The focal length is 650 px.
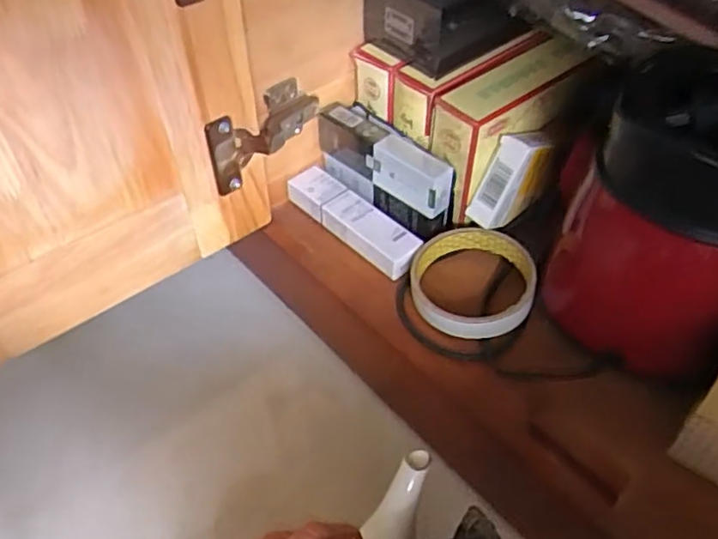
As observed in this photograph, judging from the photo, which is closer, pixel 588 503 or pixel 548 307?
pixel 588 503

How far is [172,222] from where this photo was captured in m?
0.453

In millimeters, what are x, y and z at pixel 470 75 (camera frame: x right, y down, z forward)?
(79, -137, 461)

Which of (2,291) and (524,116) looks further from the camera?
(524,116)

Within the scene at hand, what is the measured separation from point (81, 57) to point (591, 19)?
0.302 metres

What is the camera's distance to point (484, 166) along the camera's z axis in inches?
17.98

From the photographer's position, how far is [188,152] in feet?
1.411

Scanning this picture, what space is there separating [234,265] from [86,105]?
23.8 centimetres

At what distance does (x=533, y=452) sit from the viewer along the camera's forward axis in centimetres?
39.0

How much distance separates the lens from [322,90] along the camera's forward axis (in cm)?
49.2

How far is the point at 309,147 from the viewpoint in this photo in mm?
528

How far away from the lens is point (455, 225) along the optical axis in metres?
0.484

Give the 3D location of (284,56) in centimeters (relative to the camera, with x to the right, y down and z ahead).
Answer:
(-5.1, -14.5, 44.4)

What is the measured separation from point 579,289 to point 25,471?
0.469m

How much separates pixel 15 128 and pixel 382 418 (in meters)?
0.325

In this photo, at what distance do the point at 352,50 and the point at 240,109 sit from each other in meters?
0.111

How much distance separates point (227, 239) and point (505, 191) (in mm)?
209

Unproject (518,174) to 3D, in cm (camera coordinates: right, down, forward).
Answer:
(11.0, -6.5, 45.1)

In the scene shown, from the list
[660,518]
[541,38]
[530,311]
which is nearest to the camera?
[660,518]

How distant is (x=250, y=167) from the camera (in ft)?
1.546

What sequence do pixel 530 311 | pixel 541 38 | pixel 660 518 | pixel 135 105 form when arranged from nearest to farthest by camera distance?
1. pixel 660 518
2. pixel 135 105
3. pixel 530 311
4. pixel 541 38

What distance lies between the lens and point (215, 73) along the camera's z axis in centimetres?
40.4
